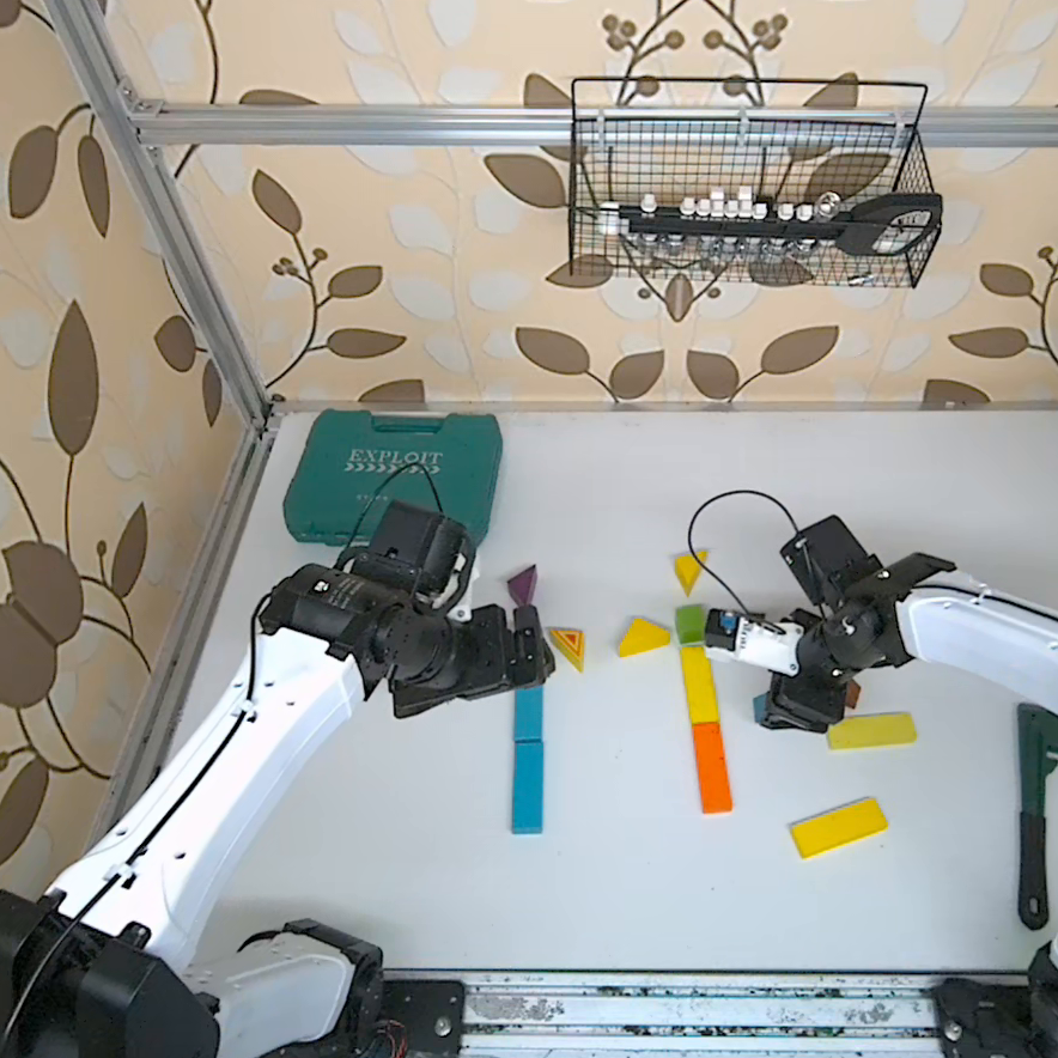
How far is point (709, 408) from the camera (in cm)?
125.7
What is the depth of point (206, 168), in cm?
99.9
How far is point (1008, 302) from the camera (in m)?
1.121
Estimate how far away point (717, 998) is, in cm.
77.7
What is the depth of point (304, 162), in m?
0.986
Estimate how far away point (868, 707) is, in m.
0.952
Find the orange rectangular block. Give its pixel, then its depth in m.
(711, 755), 0.905 m
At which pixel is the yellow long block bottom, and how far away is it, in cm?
(822, 833), 86.1 cm
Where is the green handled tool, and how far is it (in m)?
(1041, 740), 0.904 m
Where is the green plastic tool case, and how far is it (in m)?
(352, 470), 1.096 m
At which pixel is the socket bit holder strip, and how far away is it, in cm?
(857, 225), 84.2 cm
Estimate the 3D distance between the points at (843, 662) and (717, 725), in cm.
19.8
